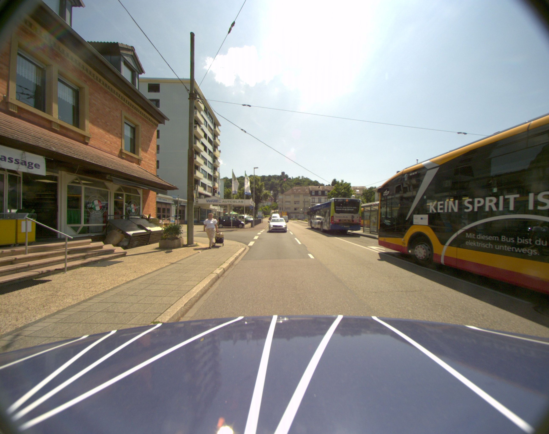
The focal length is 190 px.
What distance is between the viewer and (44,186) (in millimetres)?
11253

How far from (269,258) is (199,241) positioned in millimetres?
6353

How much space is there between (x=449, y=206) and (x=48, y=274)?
9953mm

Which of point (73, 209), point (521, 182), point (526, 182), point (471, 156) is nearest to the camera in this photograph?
point (471, 156)

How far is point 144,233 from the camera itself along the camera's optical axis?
9.34 meters

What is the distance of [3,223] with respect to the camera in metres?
5.04

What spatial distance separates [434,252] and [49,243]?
1211cm

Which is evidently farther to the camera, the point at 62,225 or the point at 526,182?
the point at 62,225

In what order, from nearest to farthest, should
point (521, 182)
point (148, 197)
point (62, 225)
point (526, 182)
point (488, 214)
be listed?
point (488, 214)
point (526, 182)
point (521, 182)
point (62, 225)
point (148, 197)

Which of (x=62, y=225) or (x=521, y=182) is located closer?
(x=521, y=182)

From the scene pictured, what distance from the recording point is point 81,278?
4.82 meters

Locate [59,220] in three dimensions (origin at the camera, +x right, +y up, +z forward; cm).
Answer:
(-756, -5, 675)

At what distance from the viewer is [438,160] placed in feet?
17.4

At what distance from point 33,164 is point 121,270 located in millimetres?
3347

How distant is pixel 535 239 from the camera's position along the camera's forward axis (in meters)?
3.27

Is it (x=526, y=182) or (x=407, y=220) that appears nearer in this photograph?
(x=526, y=182)

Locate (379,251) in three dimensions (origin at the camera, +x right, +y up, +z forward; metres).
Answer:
(4.86, -1.51, 9.05)

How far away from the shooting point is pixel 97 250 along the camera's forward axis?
250 inches

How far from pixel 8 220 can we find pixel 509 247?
37.1ft

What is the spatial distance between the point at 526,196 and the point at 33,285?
1237 centimetres

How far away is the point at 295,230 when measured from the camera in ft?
68.9

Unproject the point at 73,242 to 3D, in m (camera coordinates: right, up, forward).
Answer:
(-7.28, -0.83, 6.95)

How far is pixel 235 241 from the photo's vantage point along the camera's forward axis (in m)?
13.2
